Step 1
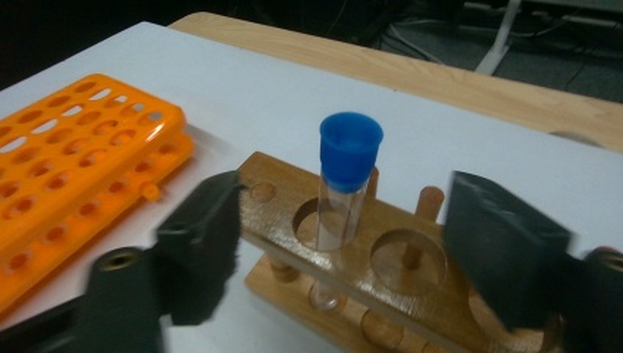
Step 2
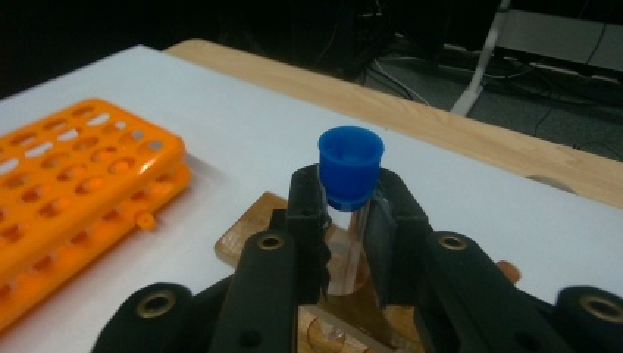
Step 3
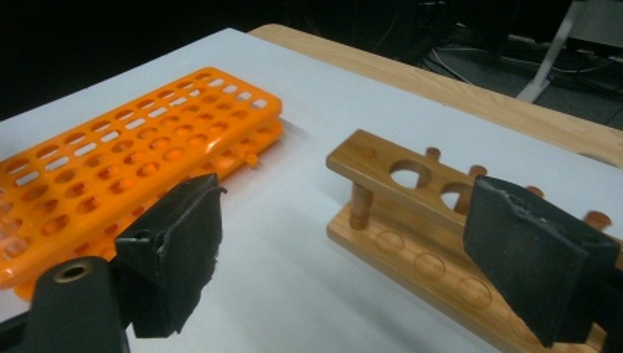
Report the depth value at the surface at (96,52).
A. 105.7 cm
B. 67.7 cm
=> A.
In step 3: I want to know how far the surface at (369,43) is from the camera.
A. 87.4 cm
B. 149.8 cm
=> B.
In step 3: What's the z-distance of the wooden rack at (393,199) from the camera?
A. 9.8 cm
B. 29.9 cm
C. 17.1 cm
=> C.
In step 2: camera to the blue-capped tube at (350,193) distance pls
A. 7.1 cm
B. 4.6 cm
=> A.
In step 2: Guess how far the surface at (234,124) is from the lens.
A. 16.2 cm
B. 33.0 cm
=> B.
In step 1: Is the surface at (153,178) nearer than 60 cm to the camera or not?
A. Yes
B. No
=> A.
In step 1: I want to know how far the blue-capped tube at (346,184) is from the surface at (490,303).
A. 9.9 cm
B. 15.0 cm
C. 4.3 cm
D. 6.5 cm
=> C.
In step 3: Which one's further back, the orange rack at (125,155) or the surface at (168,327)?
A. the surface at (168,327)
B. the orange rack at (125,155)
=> B.
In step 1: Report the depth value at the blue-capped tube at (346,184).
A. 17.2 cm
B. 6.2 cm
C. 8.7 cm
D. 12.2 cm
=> C.
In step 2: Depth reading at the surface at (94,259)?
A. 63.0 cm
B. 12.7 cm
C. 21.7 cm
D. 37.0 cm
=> C.
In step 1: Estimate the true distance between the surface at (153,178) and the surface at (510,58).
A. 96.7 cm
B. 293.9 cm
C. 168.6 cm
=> C.
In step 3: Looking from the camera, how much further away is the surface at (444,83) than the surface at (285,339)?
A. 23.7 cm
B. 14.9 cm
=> A.
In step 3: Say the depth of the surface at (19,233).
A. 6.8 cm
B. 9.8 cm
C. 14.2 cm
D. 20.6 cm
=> D.
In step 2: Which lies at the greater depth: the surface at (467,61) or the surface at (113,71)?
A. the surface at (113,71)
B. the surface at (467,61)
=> B.
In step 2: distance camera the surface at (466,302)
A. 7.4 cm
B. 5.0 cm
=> B.
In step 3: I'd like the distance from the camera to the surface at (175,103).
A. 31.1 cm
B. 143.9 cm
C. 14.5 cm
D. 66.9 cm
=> A.
